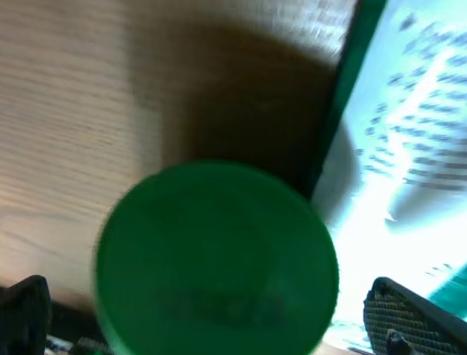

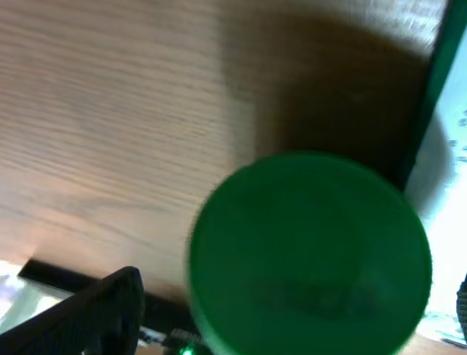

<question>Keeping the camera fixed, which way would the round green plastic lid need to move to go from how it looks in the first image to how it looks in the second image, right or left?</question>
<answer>right</answer>
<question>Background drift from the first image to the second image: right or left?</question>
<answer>right</answer>
